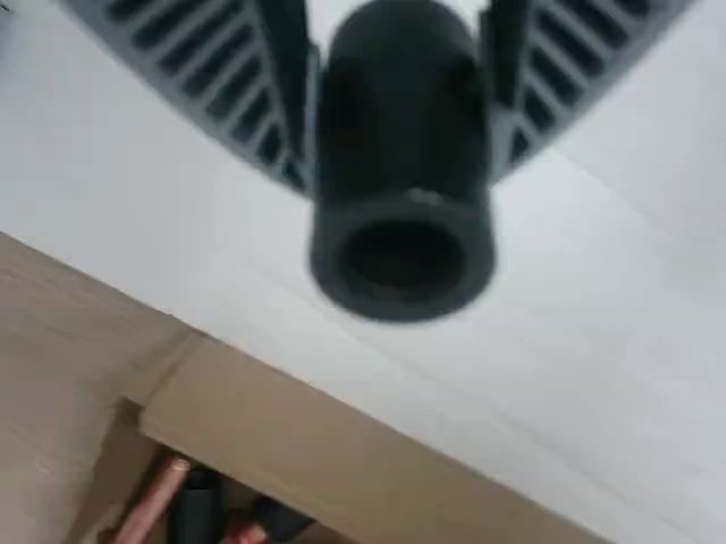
I need to know if the sleeve at (404,171) is closer than 7.4 cm to the camera. Return a boolean.
True
Checking: how far is the spot at (360,285) from my camera right now?
Depth: 6.0 cm.
